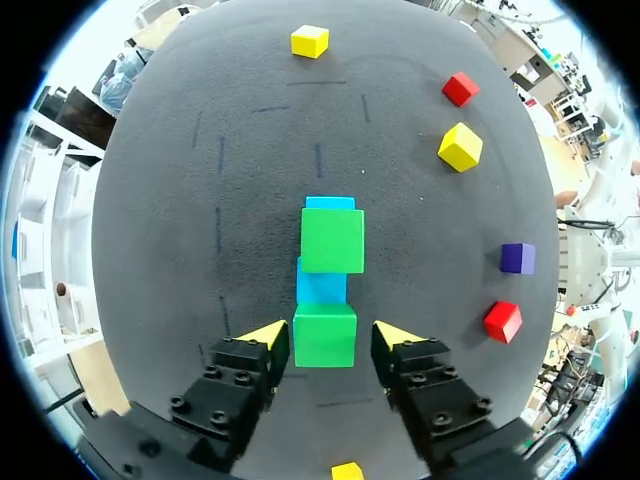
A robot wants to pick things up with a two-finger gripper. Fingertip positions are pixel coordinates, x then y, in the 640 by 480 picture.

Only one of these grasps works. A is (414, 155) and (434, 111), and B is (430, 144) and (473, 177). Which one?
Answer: B

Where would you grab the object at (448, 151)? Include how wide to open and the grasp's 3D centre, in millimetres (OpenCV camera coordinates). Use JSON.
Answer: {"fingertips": [[434, 134], [475, 167]], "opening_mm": 53, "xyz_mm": [122, -90, 162]}

